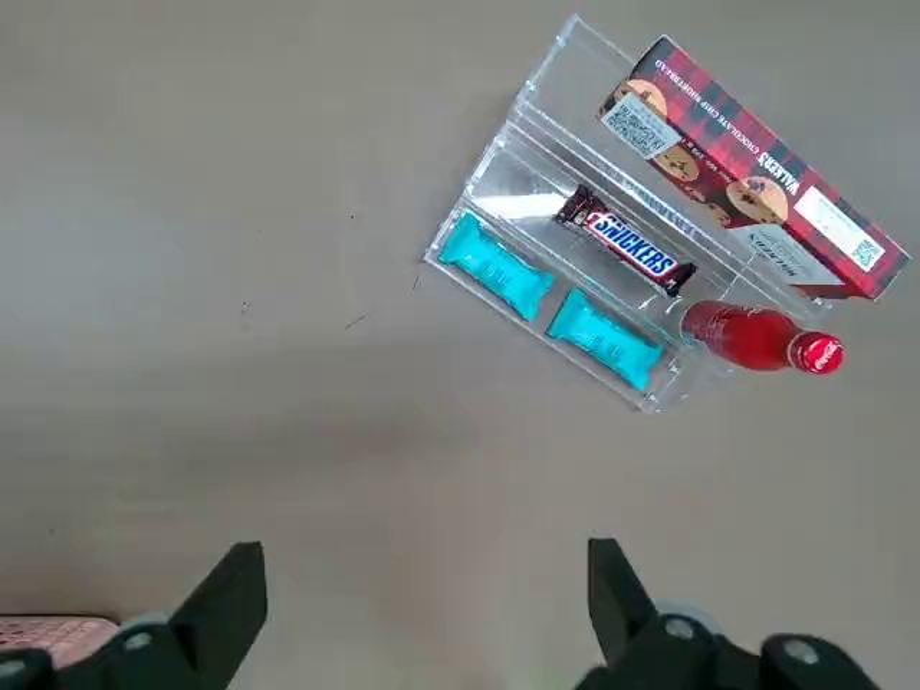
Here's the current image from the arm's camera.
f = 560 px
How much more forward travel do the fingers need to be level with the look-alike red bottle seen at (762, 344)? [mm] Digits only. 270
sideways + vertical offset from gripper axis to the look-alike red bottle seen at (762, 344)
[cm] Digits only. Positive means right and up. +23.6, +2.6
